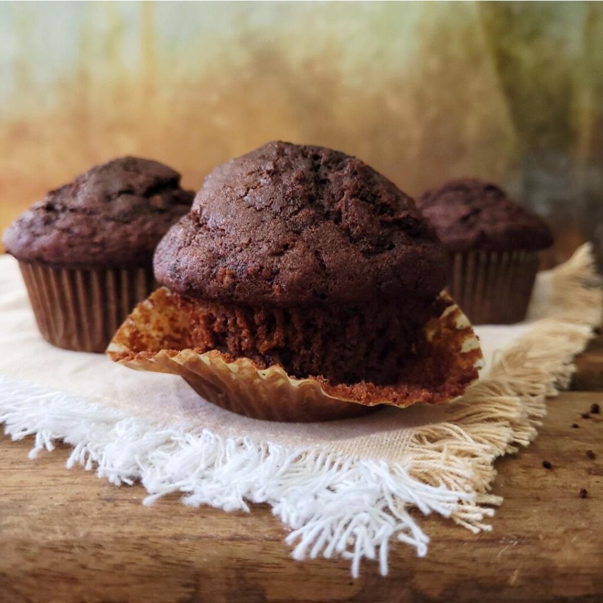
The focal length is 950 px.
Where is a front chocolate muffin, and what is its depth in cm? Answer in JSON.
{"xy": [303, 293], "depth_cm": 24.2}
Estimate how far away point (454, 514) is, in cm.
21.5
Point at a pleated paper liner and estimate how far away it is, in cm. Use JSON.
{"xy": [287, 393], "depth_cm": 24.4}
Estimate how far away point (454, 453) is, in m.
0.236
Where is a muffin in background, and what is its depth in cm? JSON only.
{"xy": [486, 248], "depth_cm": 37.9}
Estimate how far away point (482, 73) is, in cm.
47.2
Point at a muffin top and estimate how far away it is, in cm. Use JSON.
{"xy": [299, 233], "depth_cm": 24.9}
